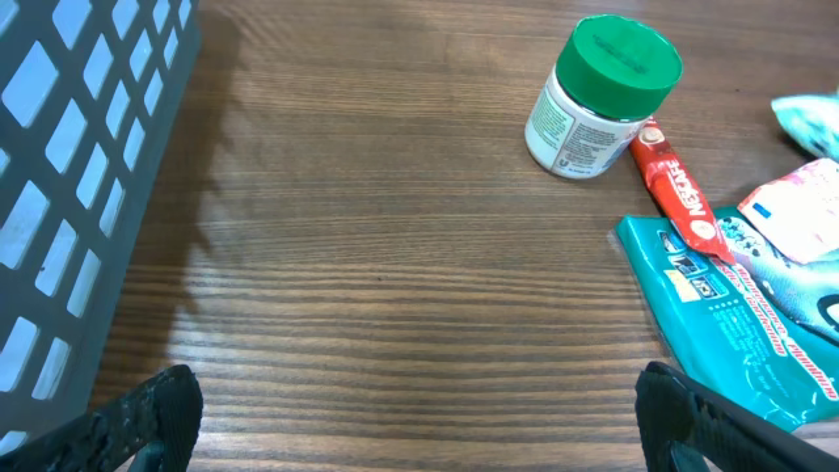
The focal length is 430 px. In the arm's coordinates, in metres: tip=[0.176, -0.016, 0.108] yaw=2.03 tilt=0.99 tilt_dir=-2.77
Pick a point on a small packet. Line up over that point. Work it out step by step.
Small packet: pixel (671, 184)
Going straight down, the gripper lands at: (385, 437)
Gap right in the image: about 0.186 m
Gap up in the image: about 0.157 m
Image right, in the arm's axes = (cos(yaw), sin(yaw)) = (cos(2.03), sin(2.03)) = (-0.443, 0.896)
Image up, in the arm's axes = (-sin(yaw), cos(yaw)) = (-0.896, -0.443)
Move = gap right * image right + gap up * image up = 0.186 * (-0.443, 0.896) + 0.157 * (-0.896, -0.443) = (-0.223, 0.097) m
New position = tip + move = (0.176, -0.016) + (-0.223, 0.097) = (-0.047, 0.081) m
Length of the move = sqrt((-0.223)^2 + 0.097^2) = 0.243 m
Lined up to begin with (within 0.02 m)? 0.243 >= 0.02, so no
